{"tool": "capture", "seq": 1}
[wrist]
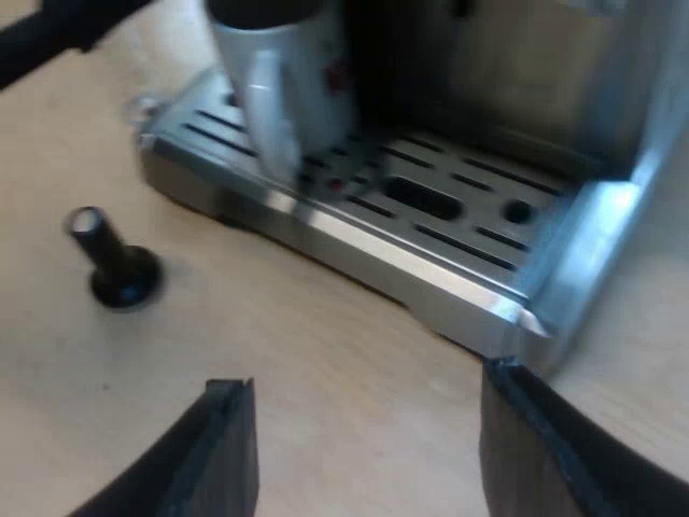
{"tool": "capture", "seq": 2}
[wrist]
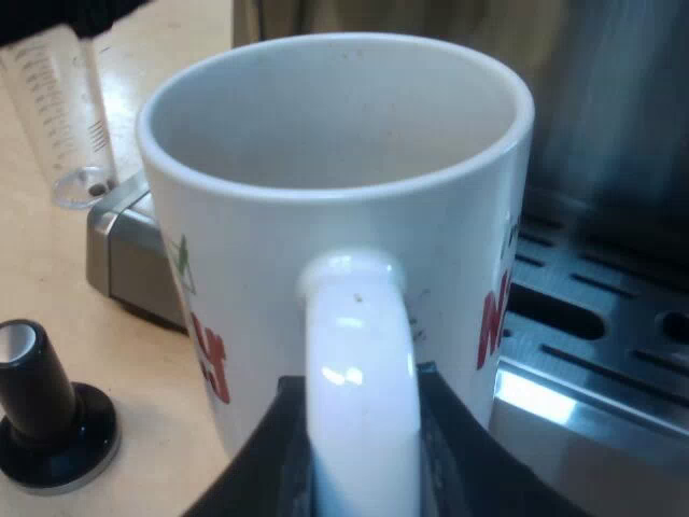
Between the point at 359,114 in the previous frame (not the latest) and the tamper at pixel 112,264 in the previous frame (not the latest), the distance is 194 mm.
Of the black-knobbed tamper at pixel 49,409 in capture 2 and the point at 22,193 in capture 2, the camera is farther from the point at 22,193 in capture 2.
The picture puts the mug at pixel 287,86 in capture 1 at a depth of 397 mm.
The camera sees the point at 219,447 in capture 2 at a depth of 295 mm.
